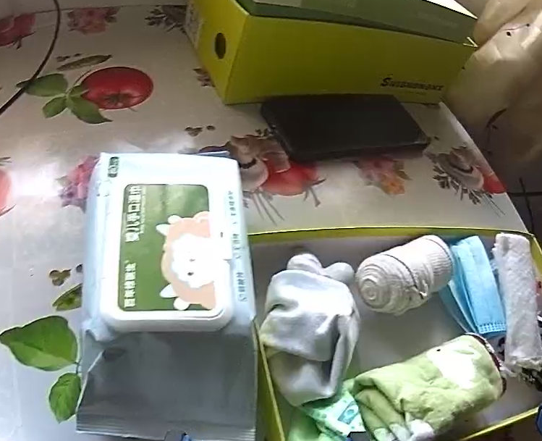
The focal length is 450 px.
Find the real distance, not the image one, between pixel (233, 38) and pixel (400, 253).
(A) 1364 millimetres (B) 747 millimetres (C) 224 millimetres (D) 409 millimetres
(C)
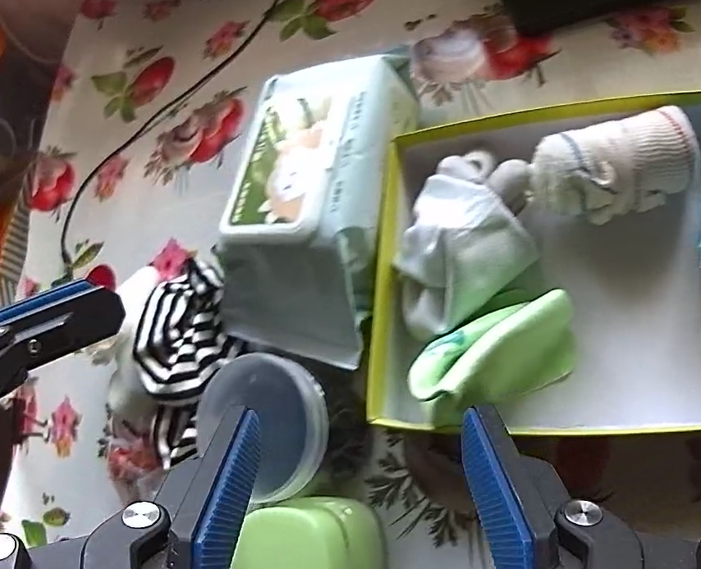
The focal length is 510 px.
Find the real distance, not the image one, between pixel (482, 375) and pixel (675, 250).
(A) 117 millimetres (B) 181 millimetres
(A)
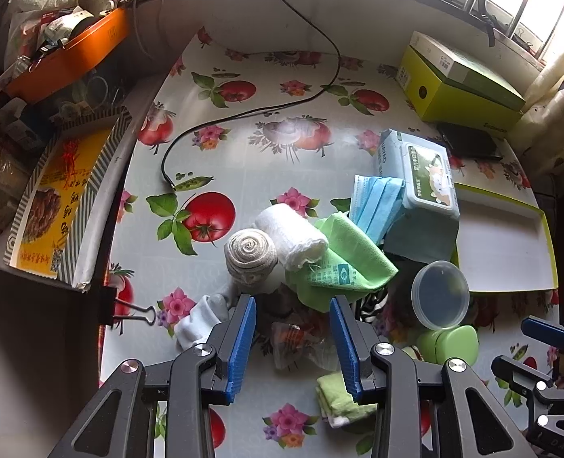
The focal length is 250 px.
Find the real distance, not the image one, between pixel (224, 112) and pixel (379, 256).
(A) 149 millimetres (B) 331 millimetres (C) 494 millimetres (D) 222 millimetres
(B)
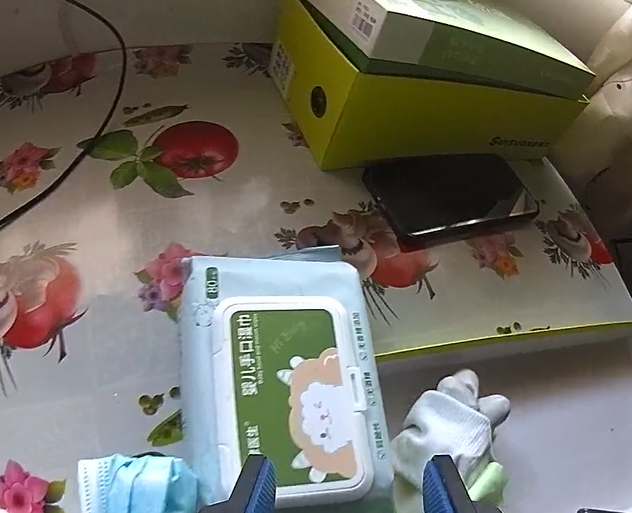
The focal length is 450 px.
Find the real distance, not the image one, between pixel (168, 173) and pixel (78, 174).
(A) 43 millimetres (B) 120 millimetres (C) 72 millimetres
(C)
